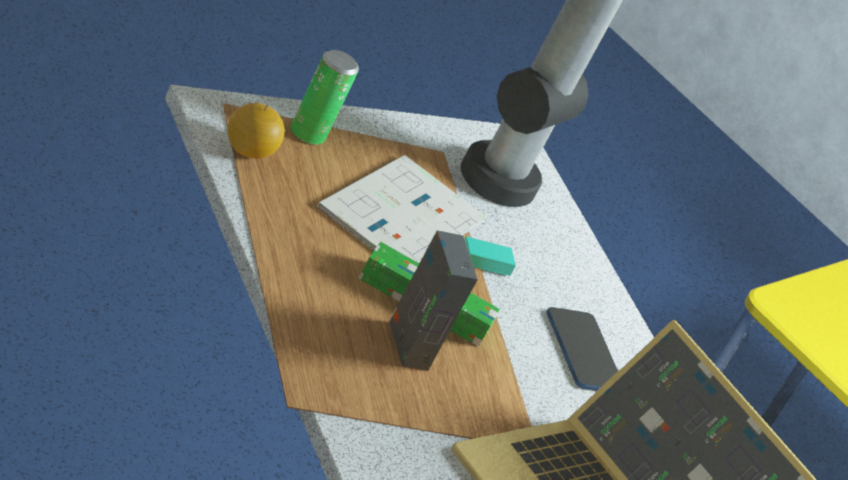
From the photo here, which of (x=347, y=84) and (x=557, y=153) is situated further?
(x=557, y=153)

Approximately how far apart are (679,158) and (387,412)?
2847 mm

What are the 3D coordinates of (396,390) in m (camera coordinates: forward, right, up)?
(2.993, -0.035, -0.189)

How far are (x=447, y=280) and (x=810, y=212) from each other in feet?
9.631

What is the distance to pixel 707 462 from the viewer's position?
2971 mm

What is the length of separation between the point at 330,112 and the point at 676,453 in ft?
2.320

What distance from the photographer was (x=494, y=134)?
3574 millimetres

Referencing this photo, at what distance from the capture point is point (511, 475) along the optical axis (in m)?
2.938

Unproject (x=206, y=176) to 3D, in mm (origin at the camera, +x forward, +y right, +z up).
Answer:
(3207, -293, 85)

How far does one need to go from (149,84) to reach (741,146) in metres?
1.594

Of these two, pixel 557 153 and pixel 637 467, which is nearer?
pixel 637 467

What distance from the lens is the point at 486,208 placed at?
3407 millimetres

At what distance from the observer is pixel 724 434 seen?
2973 mm

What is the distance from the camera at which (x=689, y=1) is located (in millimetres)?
5888

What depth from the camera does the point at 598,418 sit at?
3056 mm

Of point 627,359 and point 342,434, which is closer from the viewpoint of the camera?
point 342,434

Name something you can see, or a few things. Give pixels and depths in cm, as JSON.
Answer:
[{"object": "block", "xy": [491, 256], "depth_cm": 327.1}, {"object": "box", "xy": [432, 300], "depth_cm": 298.4}]

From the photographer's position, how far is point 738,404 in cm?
297.7
